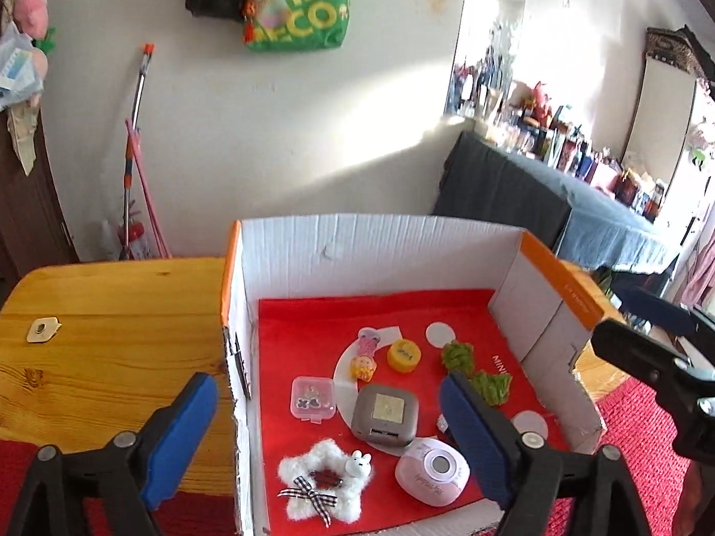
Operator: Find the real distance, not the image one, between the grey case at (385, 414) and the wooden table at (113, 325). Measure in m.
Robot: 0.285 m
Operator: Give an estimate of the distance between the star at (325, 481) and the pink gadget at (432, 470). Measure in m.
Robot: 0.073 m
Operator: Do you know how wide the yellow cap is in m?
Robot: 0.031 m
